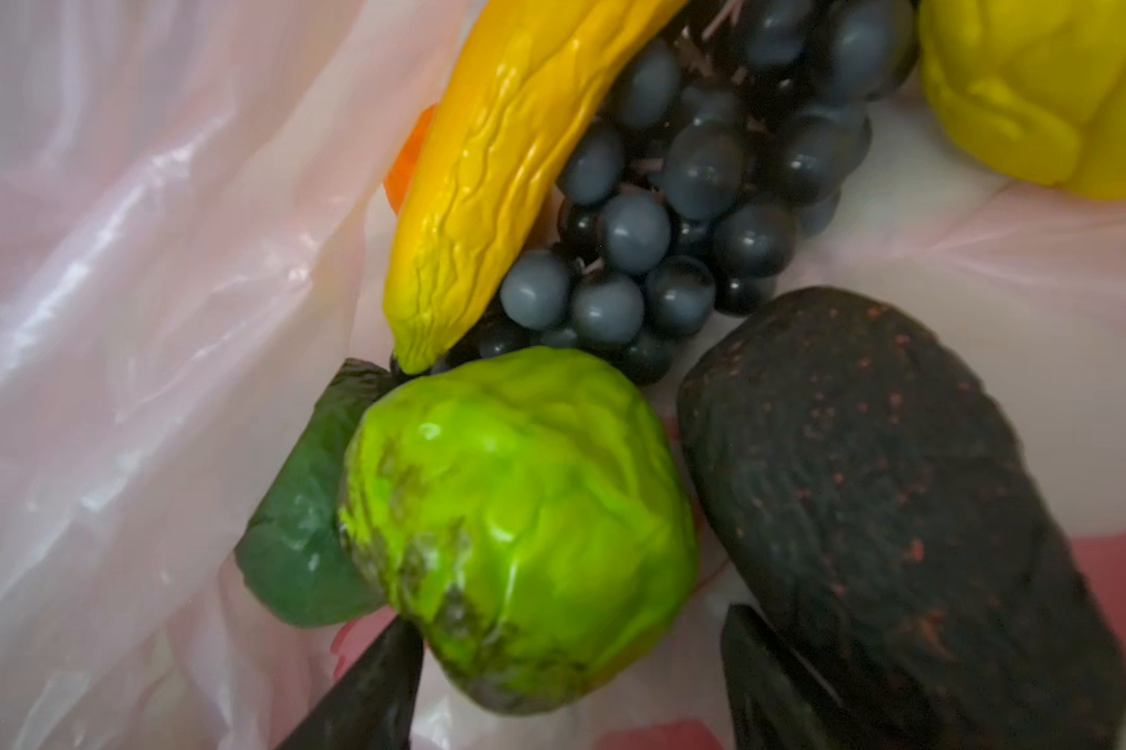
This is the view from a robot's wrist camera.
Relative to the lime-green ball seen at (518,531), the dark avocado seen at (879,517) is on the right in the image.
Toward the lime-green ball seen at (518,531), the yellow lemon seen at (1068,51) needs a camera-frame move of 96 mm left, 77 mm down and 4 mm back.
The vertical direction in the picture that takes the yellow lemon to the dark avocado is down.
